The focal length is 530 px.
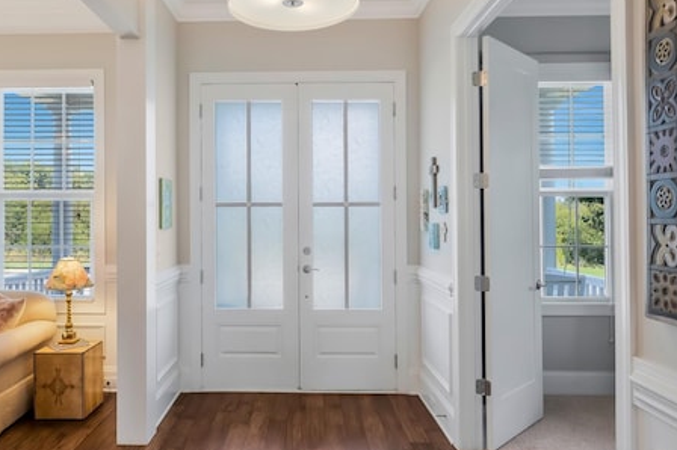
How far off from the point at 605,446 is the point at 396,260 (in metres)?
1.75

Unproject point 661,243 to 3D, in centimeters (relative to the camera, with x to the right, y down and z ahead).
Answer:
(84, 5, 150)

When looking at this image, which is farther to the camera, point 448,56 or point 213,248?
point 213,248

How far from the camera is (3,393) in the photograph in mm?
3225

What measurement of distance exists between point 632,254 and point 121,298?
267 cm

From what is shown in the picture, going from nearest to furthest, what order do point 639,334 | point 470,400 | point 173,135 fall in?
point 639,334, point 470,400, point 173,135

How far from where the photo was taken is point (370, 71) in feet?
13.8

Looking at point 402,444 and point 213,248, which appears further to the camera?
point 213,248

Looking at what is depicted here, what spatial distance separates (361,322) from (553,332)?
1.46 meters

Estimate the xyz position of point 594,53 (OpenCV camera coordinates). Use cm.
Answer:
(189, -128, 419)

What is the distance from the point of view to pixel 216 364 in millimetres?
4161

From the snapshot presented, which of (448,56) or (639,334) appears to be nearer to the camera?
(639,334)

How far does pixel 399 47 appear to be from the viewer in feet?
13.9

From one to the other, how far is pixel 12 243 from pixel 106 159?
1.06 meters

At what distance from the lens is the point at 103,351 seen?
4.02m

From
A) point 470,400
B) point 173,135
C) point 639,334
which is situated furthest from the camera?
point 173,135

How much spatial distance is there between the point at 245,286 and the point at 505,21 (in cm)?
283

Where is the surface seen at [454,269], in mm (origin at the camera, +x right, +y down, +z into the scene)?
(682, 266, 3306)

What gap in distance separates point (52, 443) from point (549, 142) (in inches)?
160

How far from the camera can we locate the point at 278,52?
416cm

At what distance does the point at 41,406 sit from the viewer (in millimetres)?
3430

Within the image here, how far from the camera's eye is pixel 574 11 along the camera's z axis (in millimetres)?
4086

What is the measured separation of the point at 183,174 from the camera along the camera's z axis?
410 cm
